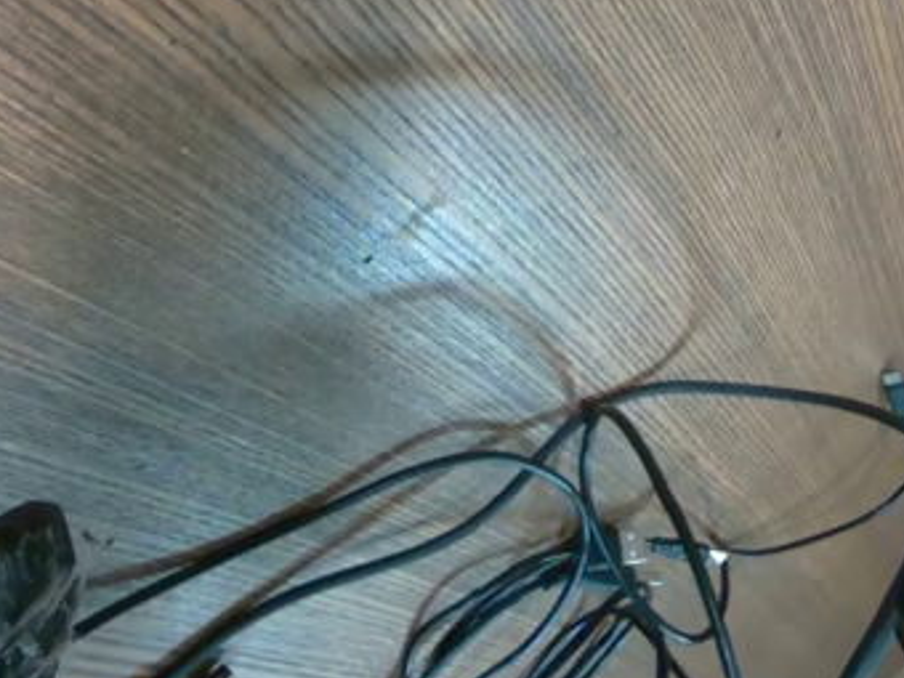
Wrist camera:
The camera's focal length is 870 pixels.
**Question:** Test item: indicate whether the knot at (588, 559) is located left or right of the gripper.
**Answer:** right

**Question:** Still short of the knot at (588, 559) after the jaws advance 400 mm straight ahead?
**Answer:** no

